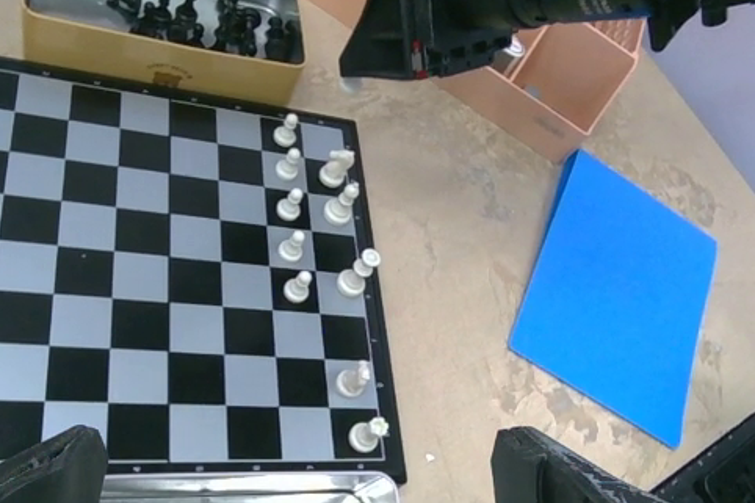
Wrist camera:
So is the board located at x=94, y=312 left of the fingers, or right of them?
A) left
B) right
A
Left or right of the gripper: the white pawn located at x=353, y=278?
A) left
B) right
B
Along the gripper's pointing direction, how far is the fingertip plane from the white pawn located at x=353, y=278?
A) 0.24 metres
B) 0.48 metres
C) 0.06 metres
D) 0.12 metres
A
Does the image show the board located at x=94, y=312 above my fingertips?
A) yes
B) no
A
